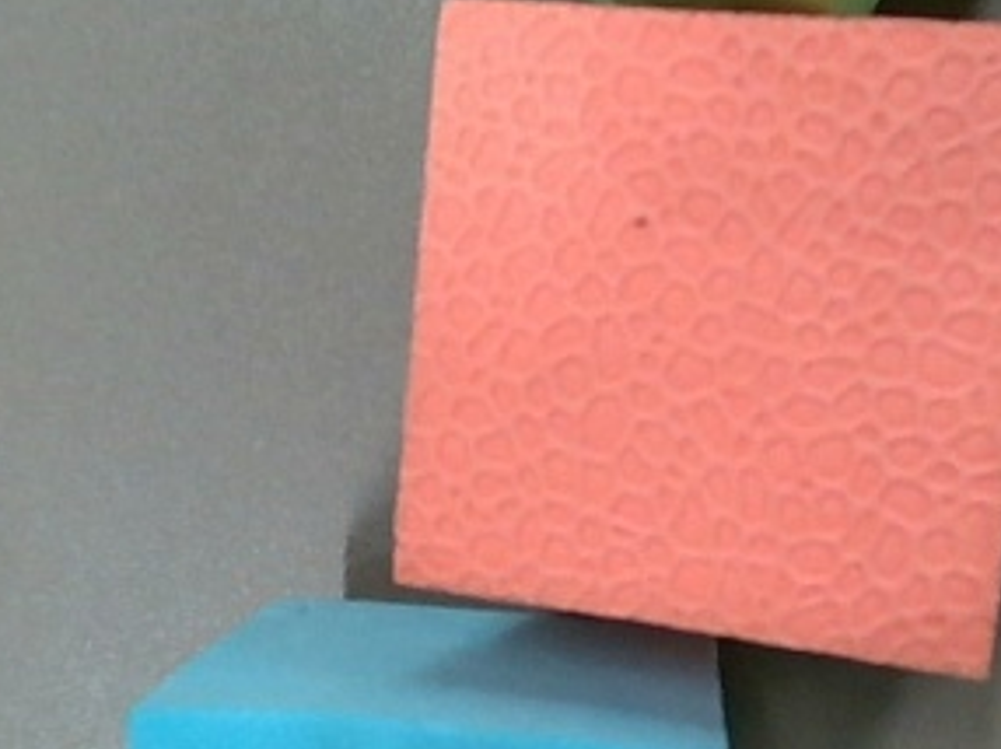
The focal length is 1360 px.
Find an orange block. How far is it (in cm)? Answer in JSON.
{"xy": [740, 250], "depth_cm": 13.3}
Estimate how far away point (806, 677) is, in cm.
19.8
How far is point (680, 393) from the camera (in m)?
0.136
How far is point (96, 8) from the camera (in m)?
0.194
